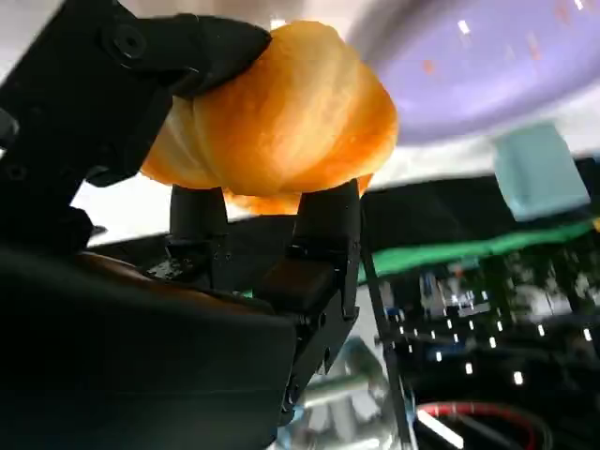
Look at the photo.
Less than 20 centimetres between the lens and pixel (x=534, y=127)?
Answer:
nope
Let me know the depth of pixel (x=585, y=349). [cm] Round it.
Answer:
377
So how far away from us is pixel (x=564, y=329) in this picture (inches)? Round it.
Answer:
153
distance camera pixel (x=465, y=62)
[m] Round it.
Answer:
0.25
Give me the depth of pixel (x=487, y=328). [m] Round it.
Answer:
4.36
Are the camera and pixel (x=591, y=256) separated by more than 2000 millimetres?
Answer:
yep
